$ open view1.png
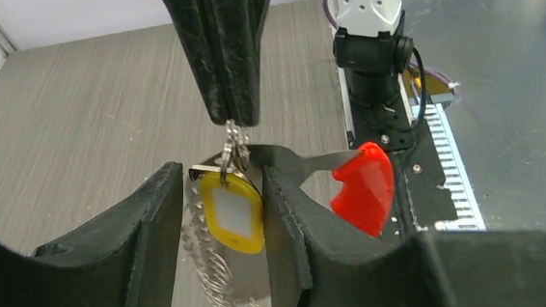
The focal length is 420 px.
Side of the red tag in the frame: right.
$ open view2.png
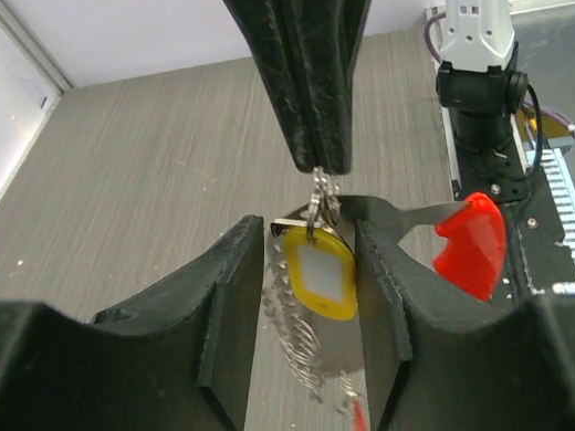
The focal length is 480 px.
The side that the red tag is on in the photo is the right.
